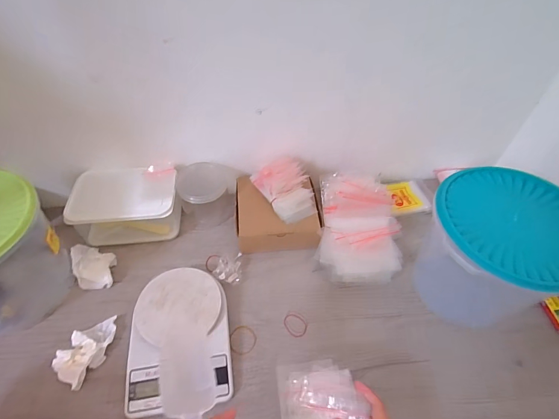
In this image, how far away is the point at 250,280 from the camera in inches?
24.24

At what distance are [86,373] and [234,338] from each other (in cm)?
22.4

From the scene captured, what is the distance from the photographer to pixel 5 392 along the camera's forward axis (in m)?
0.484

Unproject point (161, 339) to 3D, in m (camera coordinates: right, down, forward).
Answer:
(-0.179, 0.198, 0.508)

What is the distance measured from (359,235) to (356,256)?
51mm

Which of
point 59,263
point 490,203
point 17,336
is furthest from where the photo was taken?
point 59,263

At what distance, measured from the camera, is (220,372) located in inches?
19.20

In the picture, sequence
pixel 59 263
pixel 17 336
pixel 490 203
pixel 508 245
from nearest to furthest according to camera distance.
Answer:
1. pixel 508 245
2. pixel 490 203
3. pixel 17 336
4. pixel 59 263

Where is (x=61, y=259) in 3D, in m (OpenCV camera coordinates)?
(-0.391, 0.090, 0.598)

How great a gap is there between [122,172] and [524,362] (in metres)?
0.780

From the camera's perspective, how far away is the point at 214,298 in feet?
1.801

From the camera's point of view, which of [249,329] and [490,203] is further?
[249,329]

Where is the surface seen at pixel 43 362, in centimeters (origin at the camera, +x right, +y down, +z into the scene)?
(-36.5, 23.6, 51.5)

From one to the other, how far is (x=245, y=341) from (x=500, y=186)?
469mm

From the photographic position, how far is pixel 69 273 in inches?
23.58

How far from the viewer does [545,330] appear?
553mm

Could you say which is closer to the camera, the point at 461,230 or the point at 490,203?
the point at 461,230

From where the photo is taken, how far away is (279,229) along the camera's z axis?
67.7cm

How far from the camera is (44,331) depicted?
55.1cm

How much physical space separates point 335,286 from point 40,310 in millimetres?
513

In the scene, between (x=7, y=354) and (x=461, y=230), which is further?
(x=7, y=354)

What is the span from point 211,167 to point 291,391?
44.8 centimetres

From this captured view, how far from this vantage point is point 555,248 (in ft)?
1.430
